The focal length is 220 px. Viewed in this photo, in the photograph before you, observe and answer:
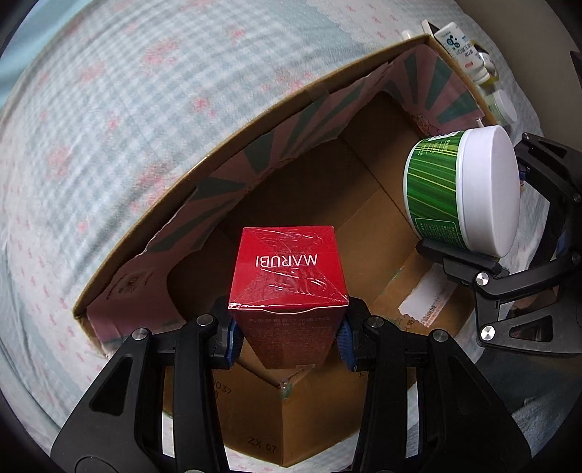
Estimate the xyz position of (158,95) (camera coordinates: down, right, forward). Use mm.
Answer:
(-126, -132, 166)

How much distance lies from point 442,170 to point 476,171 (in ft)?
0.064

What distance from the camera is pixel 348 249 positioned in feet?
0.643

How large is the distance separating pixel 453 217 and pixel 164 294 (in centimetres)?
20.2

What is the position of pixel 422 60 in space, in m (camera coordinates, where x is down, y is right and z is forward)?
(-0.142, 0.116, 0.132)

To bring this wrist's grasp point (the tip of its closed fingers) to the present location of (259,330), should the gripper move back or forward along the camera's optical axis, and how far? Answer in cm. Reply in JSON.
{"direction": "back", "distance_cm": 4.8}

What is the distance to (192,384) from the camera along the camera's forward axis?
45 mm

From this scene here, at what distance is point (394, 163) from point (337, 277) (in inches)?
6.72

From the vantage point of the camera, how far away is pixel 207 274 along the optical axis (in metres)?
0.173

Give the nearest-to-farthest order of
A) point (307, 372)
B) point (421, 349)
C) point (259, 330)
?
point (421, 349)
point (259, 330)
point (307, 372)

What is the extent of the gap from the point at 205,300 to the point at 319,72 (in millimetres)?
245

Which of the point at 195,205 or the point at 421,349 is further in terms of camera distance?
the point at 195,205

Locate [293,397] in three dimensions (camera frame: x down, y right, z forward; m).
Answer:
(0.155, 0.002, 0.154)

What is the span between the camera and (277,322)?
0.077m

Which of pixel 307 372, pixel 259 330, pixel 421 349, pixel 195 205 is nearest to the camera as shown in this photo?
pixel 421 349

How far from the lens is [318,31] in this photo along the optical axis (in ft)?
0.631

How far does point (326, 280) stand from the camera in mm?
77

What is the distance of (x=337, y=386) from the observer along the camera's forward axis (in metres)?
0.135

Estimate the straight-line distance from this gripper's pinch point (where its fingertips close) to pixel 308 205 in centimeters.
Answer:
7.8

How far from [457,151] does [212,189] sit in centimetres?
12.2

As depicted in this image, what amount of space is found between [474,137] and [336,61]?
186 millimetres

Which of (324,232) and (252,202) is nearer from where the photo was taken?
(324,232)

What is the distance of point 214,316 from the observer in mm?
80

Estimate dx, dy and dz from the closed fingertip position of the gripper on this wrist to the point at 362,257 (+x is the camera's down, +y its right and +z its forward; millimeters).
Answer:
(-2, 67, 68)

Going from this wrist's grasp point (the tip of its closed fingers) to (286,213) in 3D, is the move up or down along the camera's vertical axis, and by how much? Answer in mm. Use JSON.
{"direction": "up", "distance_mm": 43}

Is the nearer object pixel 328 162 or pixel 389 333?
pixel 389 333

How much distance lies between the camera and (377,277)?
20.1 cm
